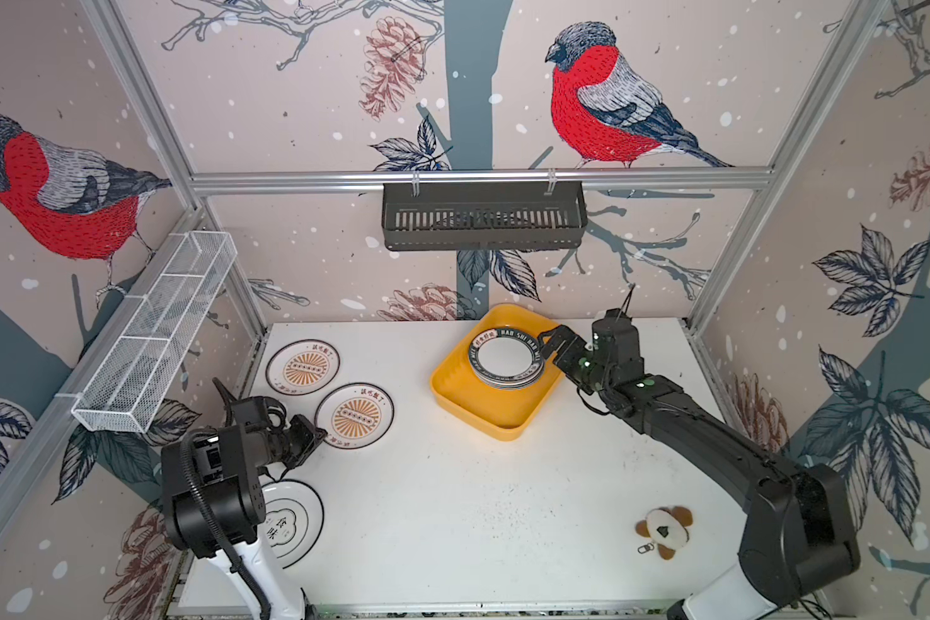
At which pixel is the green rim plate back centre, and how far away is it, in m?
(498, 384), 1.051 m
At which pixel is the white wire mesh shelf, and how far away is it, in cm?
(138, 359), 75.0 cm
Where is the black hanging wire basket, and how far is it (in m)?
(436, 217), 0.952 m
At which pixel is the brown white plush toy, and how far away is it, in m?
(667, 528), 0.845 m
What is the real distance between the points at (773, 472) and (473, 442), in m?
0.600
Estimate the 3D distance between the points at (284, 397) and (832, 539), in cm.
99.2
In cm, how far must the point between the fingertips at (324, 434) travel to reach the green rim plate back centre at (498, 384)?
40.4
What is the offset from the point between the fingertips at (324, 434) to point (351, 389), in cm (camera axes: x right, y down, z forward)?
4.2, -9.5, 7.2
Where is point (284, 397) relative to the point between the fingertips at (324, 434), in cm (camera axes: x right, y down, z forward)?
-11.1, -7.8, 5.9
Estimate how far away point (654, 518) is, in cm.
87.2
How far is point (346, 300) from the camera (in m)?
1.215
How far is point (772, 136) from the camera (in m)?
0.897
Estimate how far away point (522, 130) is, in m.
0.904
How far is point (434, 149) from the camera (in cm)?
92.9
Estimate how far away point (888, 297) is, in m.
0.691
